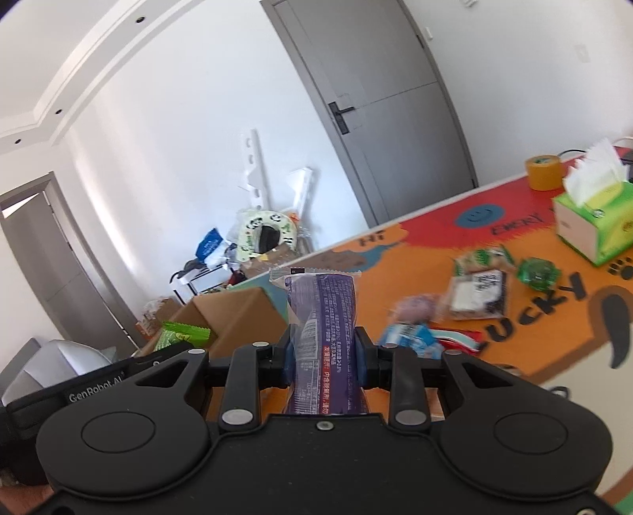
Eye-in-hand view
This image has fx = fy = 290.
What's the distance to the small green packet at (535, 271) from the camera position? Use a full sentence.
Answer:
Measured from the camera, the small green packet at (535, 271) is 25.3 centimeters away.
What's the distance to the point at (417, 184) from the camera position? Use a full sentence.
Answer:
Measured from the camera, the point at (417, 184) is 190.2 centimeters away.
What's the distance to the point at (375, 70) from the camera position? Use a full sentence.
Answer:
Measured from the camera, the point at (375, 70) is 159.2 centimeters away.
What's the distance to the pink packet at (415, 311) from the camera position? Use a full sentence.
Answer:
Measured from the camera, the pink packet at (415, 311) is 30.8 centimeters away.
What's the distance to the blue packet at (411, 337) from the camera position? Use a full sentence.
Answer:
Measured from the camera, the blue packet at (411, 337) is 26.8 centimeters away.
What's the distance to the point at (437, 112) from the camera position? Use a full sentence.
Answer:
Measured from the camera, the point at (437, 112) is 167.8 centimeters away.
